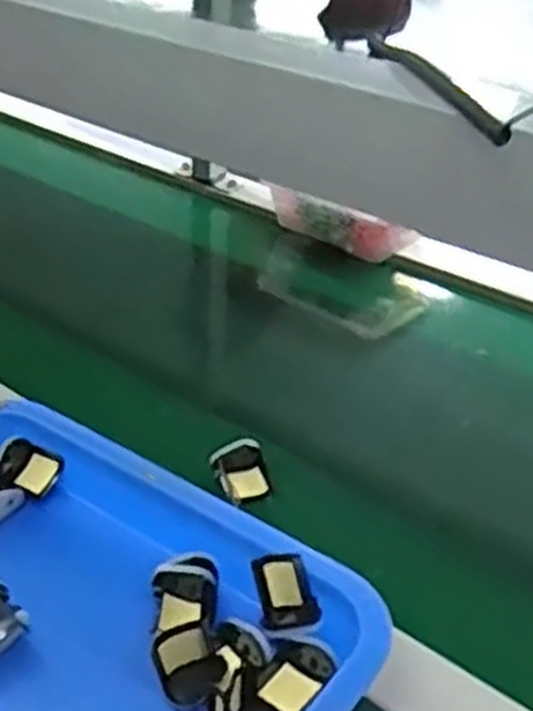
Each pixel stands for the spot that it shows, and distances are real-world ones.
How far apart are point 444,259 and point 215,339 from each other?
1.115 feet

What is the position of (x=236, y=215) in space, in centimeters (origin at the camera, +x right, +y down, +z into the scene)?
(-3.6, -16.5, 108.4)

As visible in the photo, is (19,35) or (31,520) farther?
(19,35)

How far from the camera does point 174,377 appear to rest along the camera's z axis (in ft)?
3.88

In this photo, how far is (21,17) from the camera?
2.581ft

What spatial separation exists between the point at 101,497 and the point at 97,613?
0.08m

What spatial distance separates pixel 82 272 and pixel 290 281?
0.26 m

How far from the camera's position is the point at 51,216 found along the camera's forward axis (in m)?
1.03

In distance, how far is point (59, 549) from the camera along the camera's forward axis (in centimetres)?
62.1

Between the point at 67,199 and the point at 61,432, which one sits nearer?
the point at 61,432

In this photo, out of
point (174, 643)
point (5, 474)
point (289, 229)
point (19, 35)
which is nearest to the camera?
point (174, 643)

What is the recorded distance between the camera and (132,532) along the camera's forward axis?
651mm

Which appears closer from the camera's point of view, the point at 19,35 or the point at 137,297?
the point at 19,35

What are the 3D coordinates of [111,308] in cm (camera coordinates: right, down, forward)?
(-19.1, -5.8, 112.8)

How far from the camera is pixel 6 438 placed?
0.62 m

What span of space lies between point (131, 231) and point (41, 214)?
124mm

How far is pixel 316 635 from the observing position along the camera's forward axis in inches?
20.08

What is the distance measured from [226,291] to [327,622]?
676mm

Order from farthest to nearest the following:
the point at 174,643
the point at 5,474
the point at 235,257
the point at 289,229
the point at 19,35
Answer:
1. the point at 235,257
2. the point at 289,229
3. the point at 19,35
4. the point at 5,474
5. the point at 174,643

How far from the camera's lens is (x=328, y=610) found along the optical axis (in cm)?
51.2

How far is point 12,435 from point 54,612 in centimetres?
12.3

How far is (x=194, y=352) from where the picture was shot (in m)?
1.18

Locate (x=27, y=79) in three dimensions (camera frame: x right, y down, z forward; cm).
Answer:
(-22.9, -26.5, 87.0)
